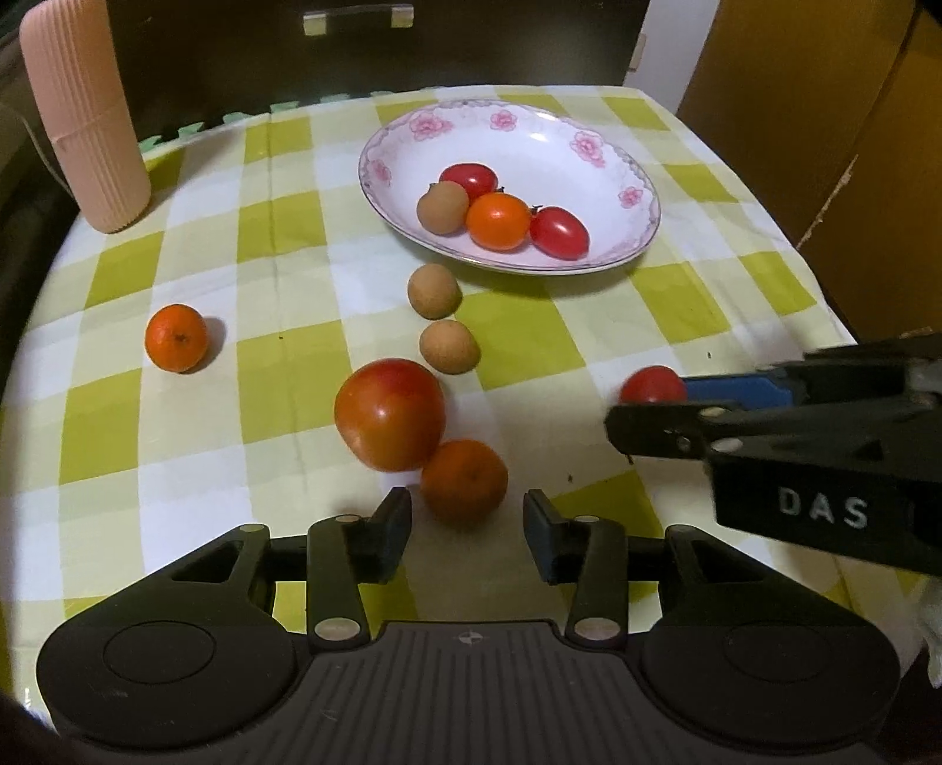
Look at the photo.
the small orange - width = 0.03 m.
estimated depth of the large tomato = 0.15 m.
